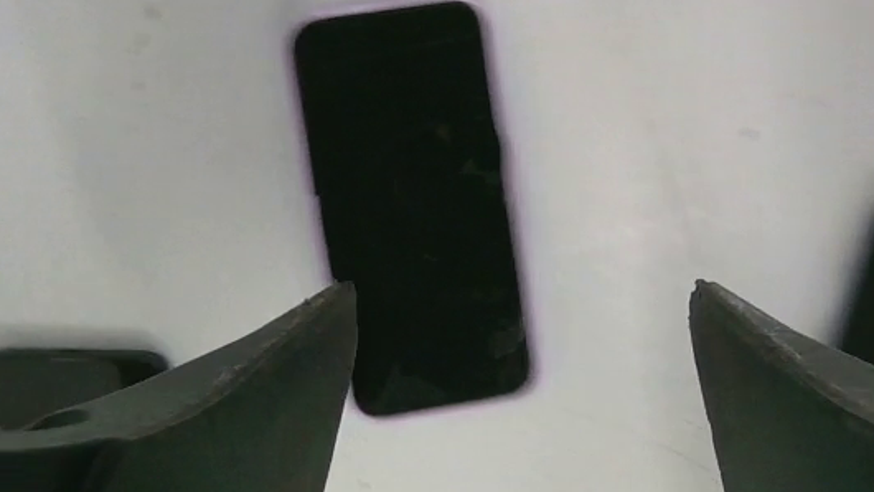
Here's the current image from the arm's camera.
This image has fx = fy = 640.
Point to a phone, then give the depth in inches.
column 413, row 207, 9.2 inches
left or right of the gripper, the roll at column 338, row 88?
no roll visible
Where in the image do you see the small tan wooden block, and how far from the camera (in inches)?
no small tan wooden block in this image
